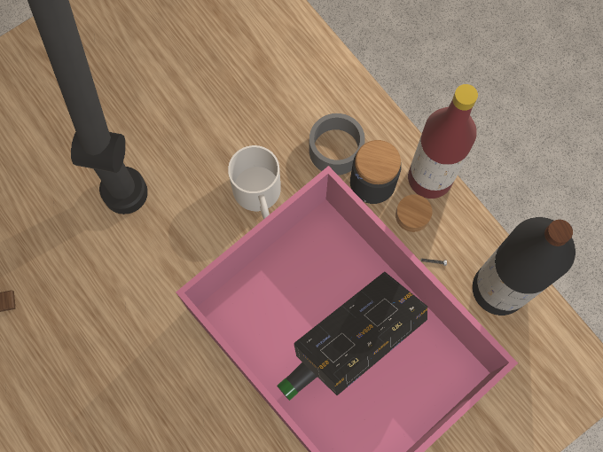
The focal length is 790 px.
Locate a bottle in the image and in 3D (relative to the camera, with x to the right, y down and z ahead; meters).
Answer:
(444,145), at (0.204, -0.115, 1.129)

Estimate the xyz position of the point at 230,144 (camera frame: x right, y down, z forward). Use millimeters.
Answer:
(-122, -140, 1347)

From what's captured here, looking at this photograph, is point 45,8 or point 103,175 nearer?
point 45,8

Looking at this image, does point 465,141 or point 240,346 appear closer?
point 465,141

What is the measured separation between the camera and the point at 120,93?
1.376 m

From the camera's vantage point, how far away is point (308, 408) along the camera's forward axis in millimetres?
1209

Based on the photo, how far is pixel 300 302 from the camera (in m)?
1.260

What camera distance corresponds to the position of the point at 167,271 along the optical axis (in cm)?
127.8

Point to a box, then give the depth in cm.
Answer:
[361, 332], 112.1 cm

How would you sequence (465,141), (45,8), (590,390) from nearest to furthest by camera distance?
(45,8), (465,141), (590,390)

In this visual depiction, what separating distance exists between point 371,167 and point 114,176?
0.393 m

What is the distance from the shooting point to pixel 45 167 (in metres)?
1.334

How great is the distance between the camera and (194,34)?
1412 mm

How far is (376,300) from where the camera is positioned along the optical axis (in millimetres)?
1153

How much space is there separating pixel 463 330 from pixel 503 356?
86 mm

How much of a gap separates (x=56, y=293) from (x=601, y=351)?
0.872 meters

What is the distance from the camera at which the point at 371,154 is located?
1.231 m

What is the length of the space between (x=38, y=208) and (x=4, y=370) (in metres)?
0.270

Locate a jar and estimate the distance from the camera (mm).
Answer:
(375,171), 1223 mm

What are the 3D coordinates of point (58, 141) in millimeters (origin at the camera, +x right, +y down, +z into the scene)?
(-418, -146, 1348)
